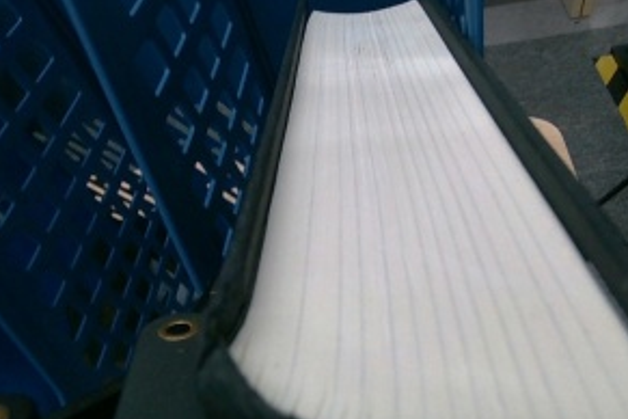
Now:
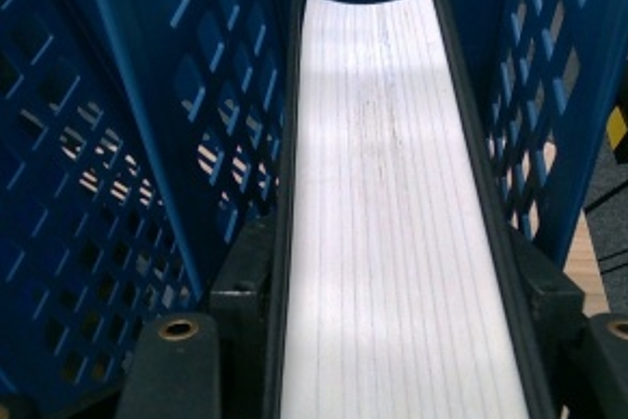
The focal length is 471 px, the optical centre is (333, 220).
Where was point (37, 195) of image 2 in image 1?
[49, 196]
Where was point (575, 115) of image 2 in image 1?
moved
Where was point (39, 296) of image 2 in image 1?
[57, 286]
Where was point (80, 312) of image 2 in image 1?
[97, 302]
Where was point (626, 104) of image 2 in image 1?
out of view
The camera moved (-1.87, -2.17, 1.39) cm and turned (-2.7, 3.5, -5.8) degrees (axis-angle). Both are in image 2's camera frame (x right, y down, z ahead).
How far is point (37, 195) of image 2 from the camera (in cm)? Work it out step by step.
In image 1: (49, 196)
Lens distortion: small
With the camera's turn undone = (49, 196) rotated by (2.7, -3.5, 5.8) degrees = (12, 141)
Shift in y = 141 - 195 = -54 px
Pixels from centre = 141 - 220 = -79 px
Depth = (focal length * move down - pixels from centre * move ahead) / shift = (471 * (-2.17) - (-79) * 1.39) / (-54) = (-1022.07 - (-109.81)) / (-54) = -912.26 / (-54) = 16.9 cm
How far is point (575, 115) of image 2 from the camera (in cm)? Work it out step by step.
In image 1: it moved, so can't triangulate
Depth ≈ 8.8 cm
